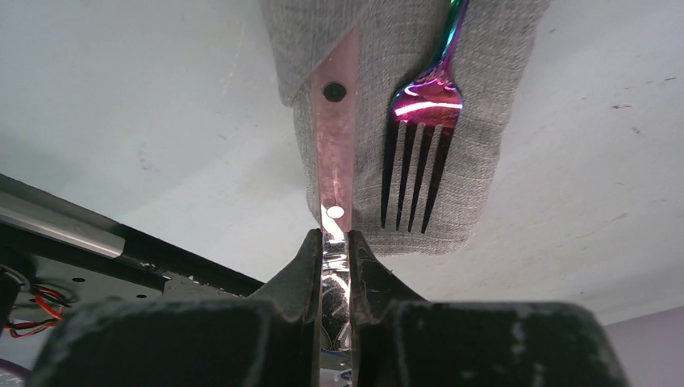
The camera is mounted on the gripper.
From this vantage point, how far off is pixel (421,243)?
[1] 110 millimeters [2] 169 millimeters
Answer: 2
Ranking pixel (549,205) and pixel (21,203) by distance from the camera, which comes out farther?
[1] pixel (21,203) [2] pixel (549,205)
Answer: 2
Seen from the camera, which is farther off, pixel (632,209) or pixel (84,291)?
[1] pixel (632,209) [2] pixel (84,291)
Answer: 1
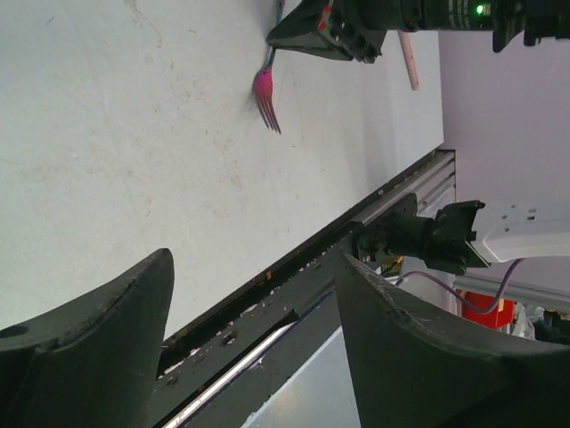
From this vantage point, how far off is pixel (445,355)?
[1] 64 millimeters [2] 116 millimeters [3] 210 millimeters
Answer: 1
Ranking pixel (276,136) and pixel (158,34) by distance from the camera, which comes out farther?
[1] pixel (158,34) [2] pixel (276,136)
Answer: 2
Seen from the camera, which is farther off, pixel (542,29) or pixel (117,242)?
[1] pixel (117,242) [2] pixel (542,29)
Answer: 1
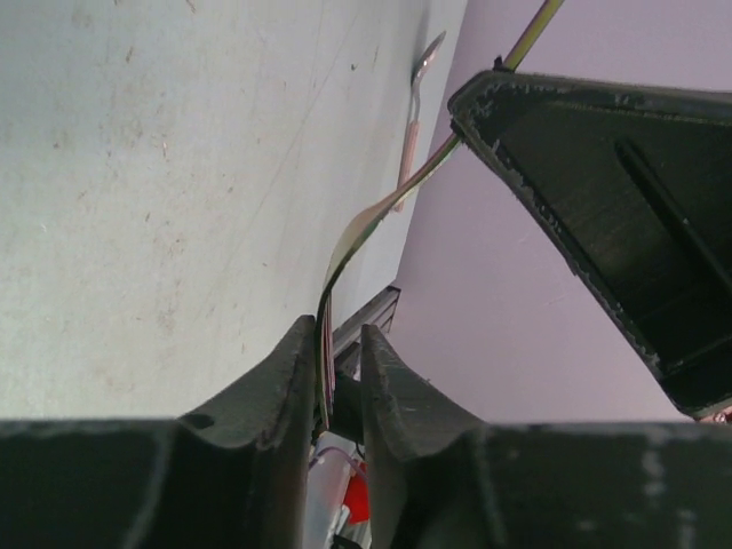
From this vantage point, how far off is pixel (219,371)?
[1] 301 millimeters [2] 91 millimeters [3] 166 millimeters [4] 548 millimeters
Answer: 1
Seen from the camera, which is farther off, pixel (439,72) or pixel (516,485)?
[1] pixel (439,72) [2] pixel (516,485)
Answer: 1
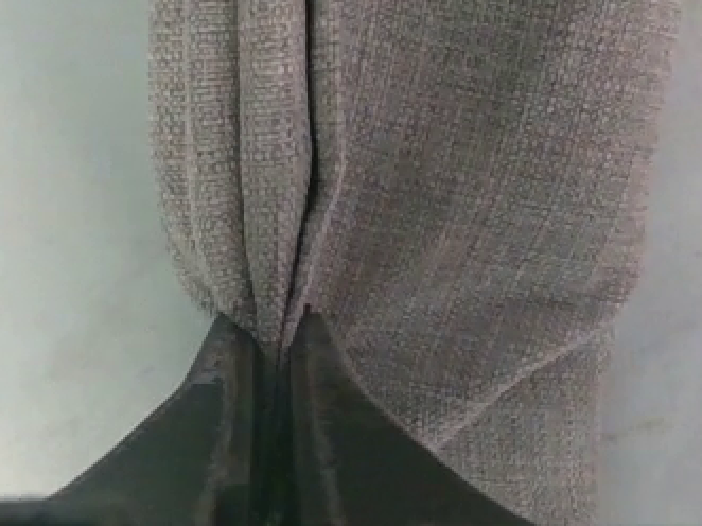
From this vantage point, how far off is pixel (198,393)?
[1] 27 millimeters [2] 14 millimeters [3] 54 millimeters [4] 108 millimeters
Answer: 4
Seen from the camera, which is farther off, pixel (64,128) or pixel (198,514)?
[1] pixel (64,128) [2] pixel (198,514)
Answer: 1
